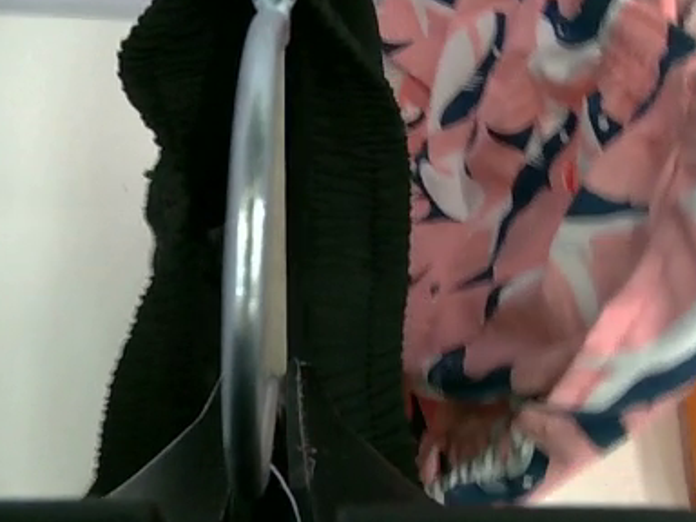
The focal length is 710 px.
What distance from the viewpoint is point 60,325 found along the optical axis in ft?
1.748

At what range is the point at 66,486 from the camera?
48.6cm

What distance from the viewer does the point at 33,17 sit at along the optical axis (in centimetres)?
64.6

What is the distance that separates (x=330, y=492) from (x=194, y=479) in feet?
0.053

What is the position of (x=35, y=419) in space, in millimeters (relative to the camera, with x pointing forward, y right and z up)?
(500, -231, -117)

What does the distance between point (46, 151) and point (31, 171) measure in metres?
0.023

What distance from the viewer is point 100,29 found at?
25.80 inches

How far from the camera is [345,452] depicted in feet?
0.303

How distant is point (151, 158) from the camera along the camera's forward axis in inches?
23.96

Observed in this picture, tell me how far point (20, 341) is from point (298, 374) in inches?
18.24

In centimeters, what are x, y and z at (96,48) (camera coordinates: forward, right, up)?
(64.6, -23.4, 19.9)

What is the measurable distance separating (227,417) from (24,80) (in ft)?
2.000

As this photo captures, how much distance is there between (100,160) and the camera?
59.8 cm

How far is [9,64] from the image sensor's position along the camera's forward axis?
620 mm

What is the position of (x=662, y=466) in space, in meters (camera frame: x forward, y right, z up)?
(0.587, 0.254, -0.167)

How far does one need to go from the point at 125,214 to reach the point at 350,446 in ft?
1.725

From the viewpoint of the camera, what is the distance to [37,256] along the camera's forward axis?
55.1 centimetres
